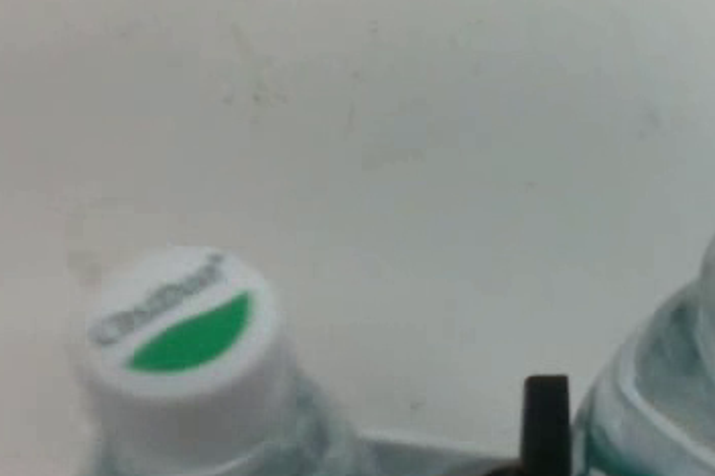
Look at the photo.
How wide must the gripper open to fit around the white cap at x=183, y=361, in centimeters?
3.0 centimetres.
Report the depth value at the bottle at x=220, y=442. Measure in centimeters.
19.1 centimetres.
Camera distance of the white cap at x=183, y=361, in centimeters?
18.2 centimetres.
